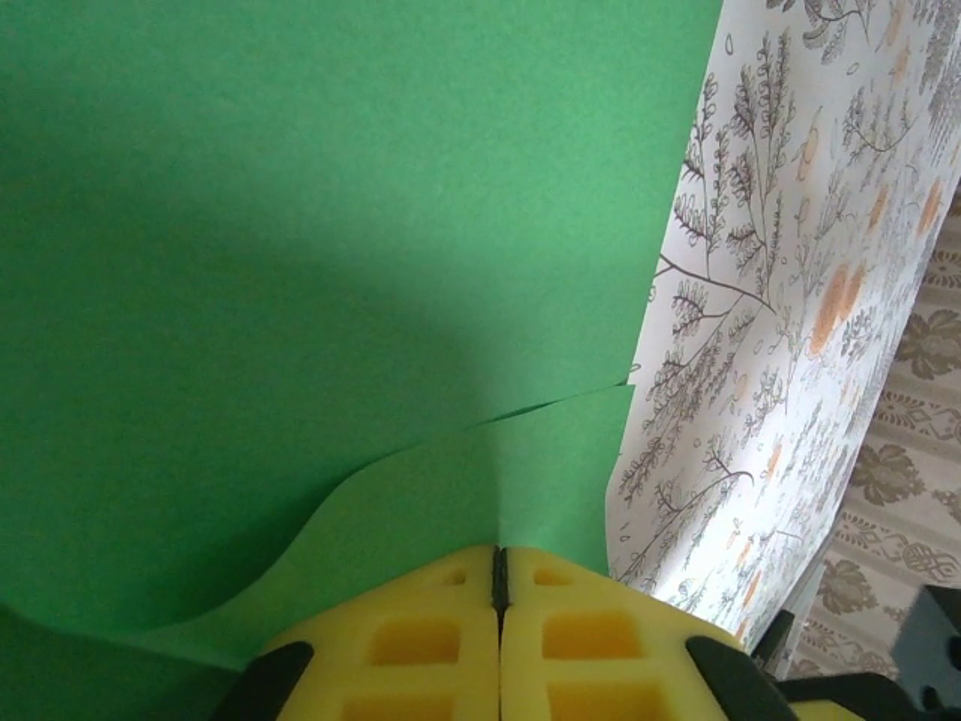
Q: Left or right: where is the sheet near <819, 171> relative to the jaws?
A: Right
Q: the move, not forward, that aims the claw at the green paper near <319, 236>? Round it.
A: 0.02 m left, then 0.06 m up
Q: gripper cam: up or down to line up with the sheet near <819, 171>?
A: Up
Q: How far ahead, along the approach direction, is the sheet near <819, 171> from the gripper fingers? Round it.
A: Roughly 0.11 m
